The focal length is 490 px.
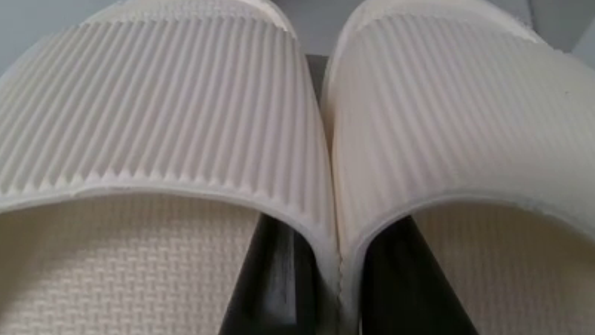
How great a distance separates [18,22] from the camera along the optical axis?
0.311m

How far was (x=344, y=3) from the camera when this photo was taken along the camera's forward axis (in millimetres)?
407

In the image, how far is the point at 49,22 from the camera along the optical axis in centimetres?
30.8

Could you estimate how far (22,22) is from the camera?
12.25 inches
